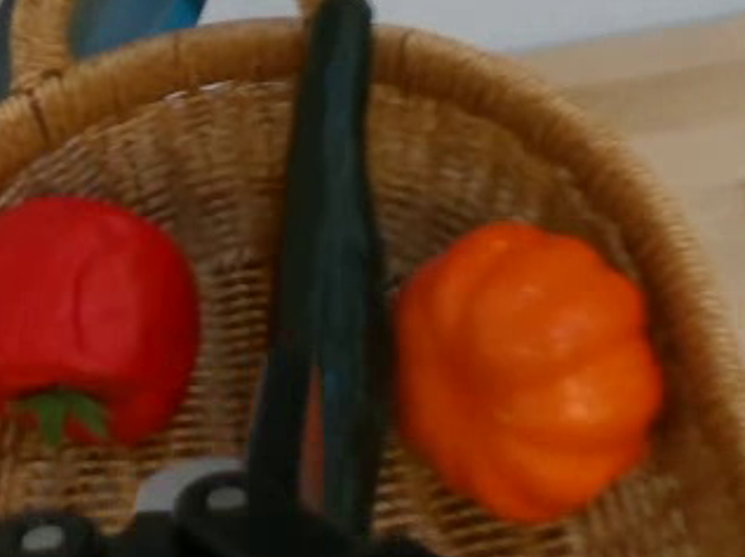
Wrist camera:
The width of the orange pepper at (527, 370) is 77 millimeters.
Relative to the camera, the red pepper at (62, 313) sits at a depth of 396 millimeters.
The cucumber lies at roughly 397 millimeters from the camera.
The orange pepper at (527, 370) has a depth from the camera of 366 millimeters.
